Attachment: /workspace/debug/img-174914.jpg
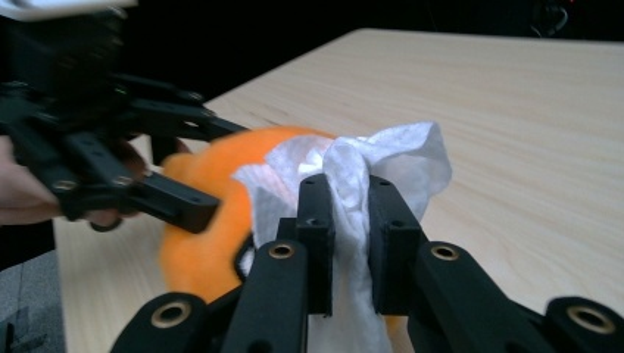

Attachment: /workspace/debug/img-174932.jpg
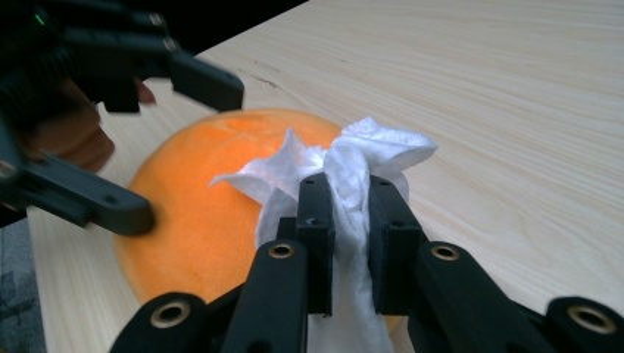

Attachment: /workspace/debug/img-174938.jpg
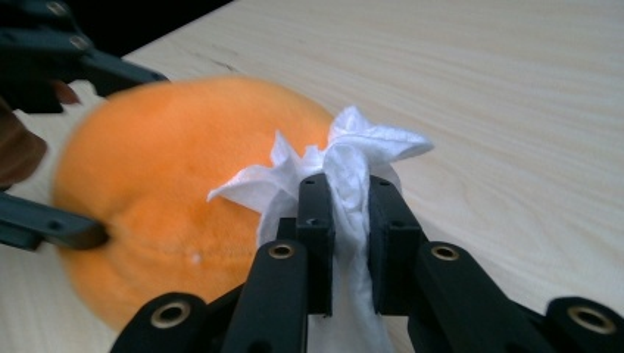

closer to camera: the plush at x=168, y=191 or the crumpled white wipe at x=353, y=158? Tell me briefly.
the crumpled white wipe
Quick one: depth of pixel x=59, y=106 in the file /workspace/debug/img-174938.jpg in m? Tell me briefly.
0.163 metres, roughly.
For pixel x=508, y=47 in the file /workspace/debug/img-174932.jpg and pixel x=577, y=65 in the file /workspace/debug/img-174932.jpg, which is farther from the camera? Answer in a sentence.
The farther one is pixel x=508, y=47 in the file /workspace/debug/img-174932.jpg.
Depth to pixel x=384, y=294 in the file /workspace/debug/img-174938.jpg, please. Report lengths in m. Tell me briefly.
Roughly 0.075 metres.
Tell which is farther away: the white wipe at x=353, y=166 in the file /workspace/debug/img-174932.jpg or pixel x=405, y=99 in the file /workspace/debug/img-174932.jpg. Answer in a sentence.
I'd go with pixel x=405, y=99 in the file /workspace/debug/img-174932.jpg.
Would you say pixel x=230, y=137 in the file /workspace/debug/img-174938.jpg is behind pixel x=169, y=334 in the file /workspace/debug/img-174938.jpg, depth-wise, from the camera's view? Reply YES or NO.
YES
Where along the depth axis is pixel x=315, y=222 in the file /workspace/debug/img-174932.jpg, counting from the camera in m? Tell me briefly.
About 0.074 metres from the camera.
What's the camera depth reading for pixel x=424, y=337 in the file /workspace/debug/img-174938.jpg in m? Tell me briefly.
Approximately 0.065 metres.
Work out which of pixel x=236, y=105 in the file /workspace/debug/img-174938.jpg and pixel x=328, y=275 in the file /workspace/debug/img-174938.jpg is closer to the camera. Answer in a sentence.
Pixel x=328, y=275 in the file /workspace/debug/img-174938.jpg is closer to the camera.
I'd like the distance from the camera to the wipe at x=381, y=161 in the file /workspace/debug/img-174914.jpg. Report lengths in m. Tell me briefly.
0.102 metres or so.
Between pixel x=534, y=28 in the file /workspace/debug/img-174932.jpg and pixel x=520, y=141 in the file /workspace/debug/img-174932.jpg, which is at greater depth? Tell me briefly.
Probably pixel x=534, y=28 in the file /workspace/debug/img-174932.jpg.
